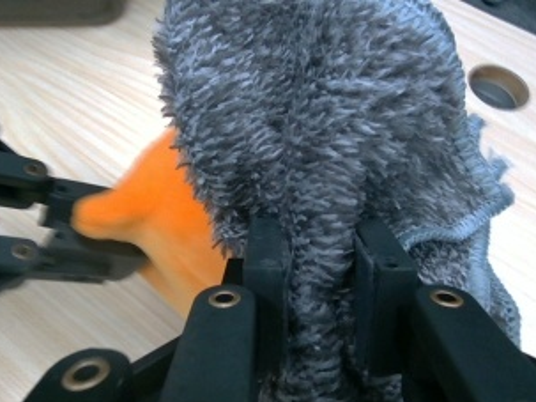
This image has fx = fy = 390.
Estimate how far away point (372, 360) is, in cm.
7.7
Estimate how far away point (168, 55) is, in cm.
9.1
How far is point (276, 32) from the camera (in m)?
0.087
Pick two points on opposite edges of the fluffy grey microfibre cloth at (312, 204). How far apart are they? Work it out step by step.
Real size ≈ 6.7 cm
Edge pixels: (217, 234), (480, 152)
Apparent size = √((480 − 217)² + (234 − 152)²) = 275 px
